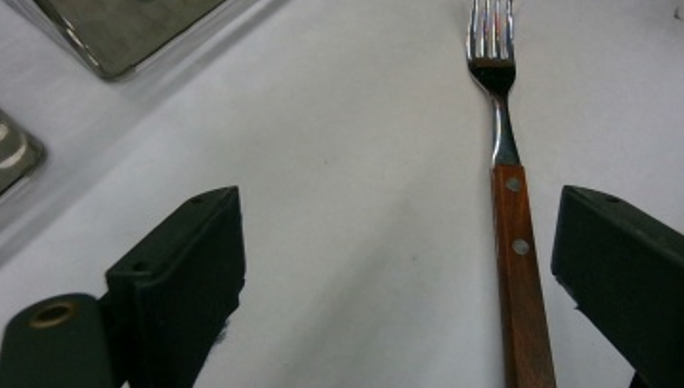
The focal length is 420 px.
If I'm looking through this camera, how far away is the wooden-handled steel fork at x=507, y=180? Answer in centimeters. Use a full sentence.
From the lens, the wooden-handled steel fork at x=507, y=180 is about 16.9 centimeters away.
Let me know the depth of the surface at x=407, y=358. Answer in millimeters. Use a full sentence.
In this image, the depth of the surface at x=407, y=358 is roughly 151 millimeters.
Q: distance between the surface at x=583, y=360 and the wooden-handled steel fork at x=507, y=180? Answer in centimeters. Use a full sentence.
Measured in 3D, the distance from the surface at x=583, y=360 to the wooden-handled steel fork at x=507, y=180 is 7.3 centimeters.
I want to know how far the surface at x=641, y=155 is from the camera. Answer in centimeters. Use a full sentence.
The distance from the camera to the surface at x=641, y=155 is 18.2 centimeters.
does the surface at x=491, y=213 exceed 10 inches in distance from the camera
no
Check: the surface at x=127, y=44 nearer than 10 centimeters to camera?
no
